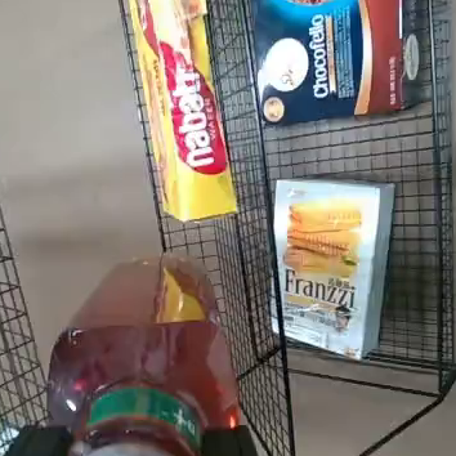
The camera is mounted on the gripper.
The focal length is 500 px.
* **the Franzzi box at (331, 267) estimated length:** 0.159 m
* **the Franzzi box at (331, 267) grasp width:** 0.097 m
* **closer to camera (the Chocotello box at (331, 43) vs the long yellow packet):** the long yellow packet
